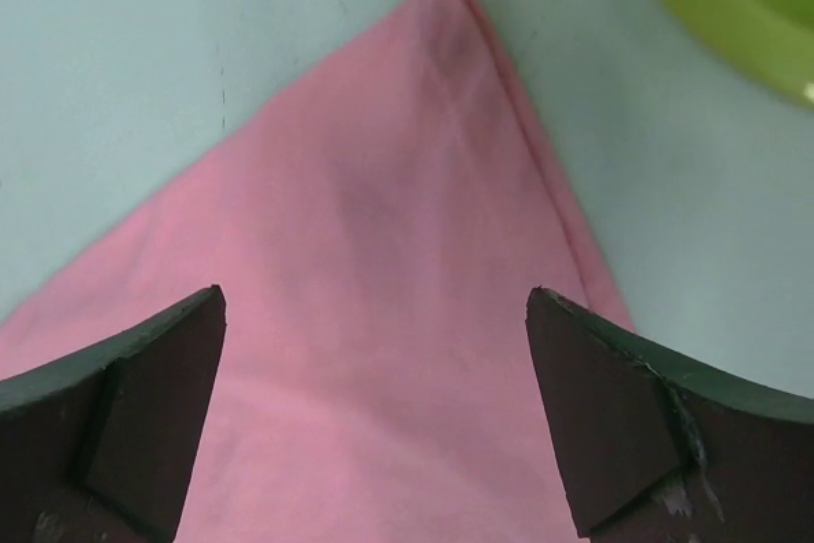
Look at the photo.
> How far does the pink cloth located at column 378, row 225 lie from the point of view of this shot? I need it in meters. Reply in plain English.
Roughly 0.200 m from the viewpoint.
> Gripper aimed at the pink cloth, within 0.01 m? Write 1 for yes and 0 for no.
0
